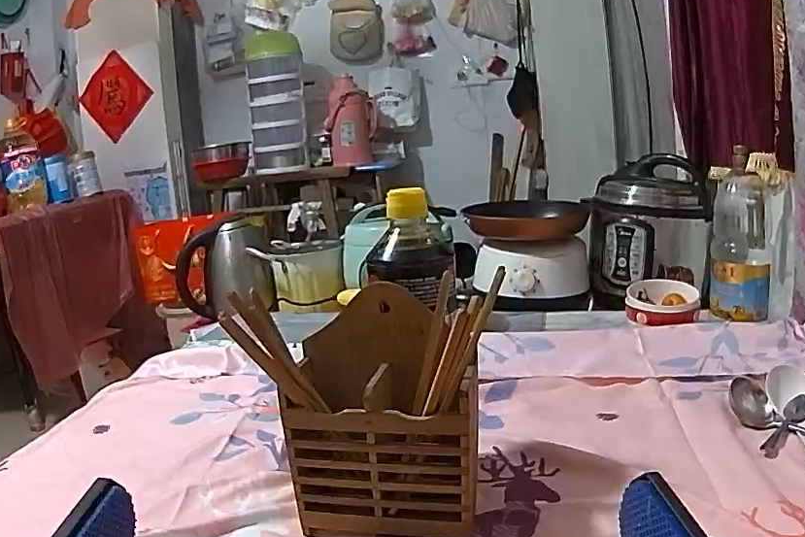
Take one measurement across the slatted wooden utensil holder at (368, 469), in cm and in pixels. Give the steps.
Physical size ≈ 20.5 cm
Edge pixels: (376, 536), (381, 283)
Size in the image = sqrt((381 - 376)^2 + (536 - 283)^2) = 253 px
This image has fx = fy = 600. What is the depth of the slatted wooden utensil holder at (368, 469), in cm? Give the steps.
Depth = focal length * physical size / size in the image = 600 * 20.5 / 253 = 48.6 cm
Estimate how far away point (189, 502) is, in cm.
52.4
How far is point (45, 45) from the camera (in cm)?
274.4
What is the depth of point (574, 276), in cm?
107.4
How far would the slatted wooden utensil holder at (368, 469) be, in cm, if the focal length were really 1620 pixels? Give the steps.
Depth = focal length * physical size / size in the image = 1620 * 20.5 / 253 = 131.3 cm
